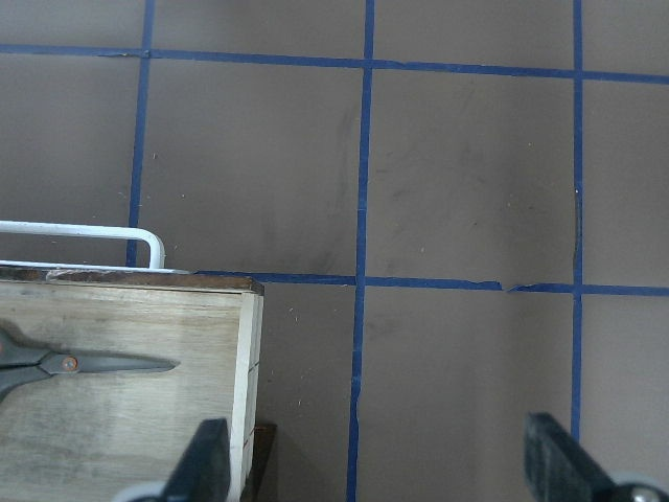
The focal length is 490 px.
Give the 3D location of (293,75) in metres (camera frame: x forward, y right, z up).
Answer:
(0.529, -0.047, 0.193)

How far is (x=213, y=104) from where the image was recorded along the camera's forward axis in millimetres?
525

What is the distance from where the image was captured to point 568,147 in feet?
1.754

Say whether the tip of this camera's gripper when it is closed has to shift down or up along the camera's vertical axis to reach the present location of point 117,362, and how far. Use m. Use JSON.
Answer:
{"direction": "down", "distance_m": 0.029}

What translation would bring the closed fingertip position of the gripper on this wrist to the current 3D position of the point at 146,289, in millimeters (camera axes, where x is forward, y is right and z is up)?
(193, -150, 31)

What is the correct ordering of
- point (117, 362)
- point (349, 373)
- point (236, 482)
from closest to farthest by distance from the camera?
point (236, 482) → point (117, 362) → point (349, 373)

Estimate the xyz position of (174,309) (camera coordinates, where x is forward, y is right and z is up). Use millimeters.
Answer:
(392, -131, -46)

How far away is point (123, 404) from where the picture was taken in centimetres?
38.4

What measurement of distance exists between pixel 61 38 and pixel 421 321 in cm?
49.6

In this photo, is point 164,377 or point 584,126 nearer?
point 164,377

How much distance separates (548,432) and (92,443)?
0.366 metres

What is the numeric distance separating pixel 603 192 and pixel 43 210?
60.5 centimetres

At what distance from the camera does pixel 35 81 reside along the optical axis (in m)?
0.520

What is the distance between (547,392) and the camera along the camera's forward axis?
520 millimetres

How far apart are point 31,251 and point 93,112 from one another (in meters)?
0.161

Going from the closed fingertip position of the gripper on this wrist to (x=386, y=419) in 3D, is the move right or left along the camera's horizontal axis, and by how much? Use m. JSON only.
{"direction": "right", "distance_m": 0.041}

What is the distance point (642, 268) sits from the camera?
0.530 m

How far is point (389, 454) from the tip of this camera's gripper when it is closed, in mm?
385

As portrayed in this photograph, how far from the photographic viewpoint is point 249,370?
1.156 ft

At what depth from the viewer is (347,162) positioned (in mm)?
526

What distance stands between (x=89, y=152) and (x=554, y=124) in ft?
1.662

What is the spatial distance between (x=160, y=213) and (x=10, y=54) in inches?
9.37

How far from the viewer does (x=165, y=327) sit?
1.284 feet

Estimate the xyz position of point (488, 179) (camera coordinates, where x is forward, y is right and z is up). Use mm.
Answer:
(530, 167, 80)

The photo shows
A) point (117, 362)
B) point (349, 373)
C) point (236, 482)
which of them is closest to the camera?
point (236, 482)
